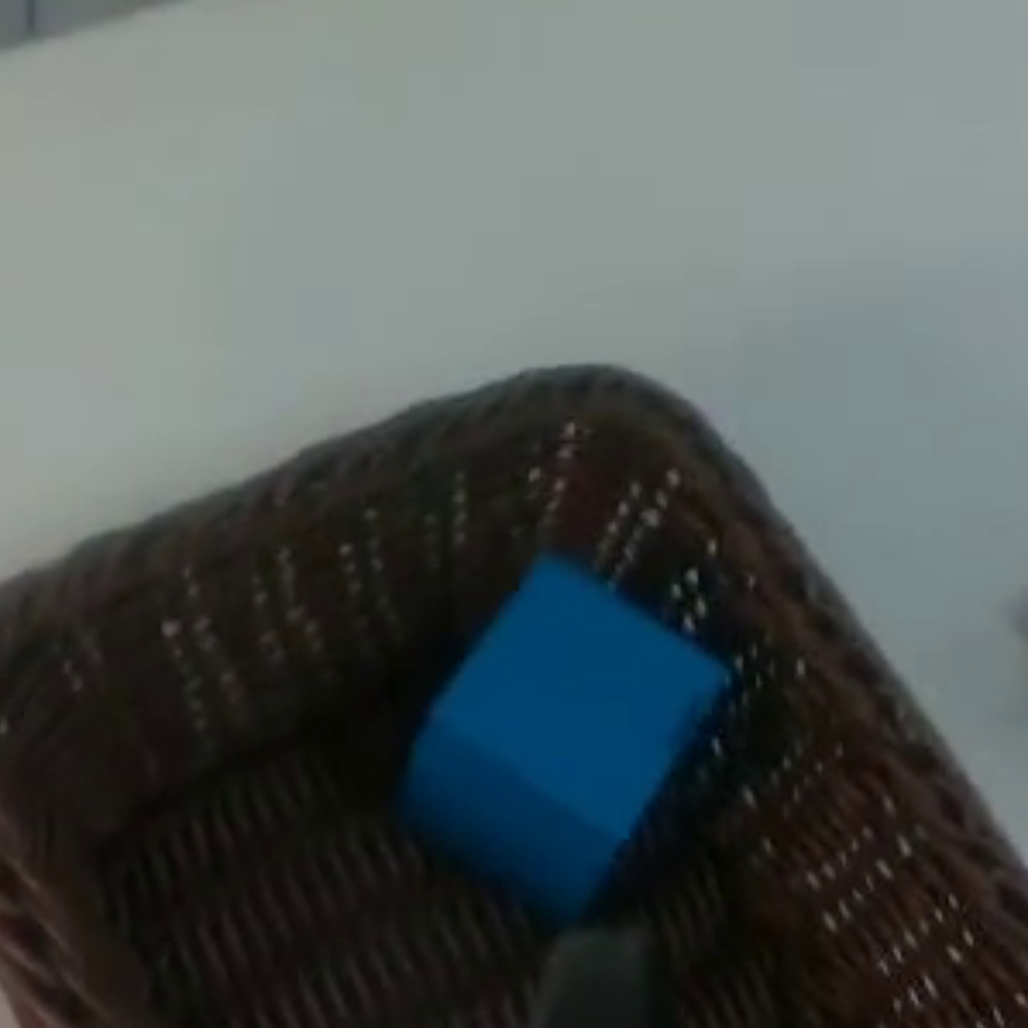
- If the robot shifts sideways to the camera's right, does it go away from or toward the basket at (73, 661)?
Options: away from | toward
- away from
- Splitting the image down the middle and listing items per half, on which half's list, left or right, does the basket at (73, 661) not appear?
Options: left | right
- right
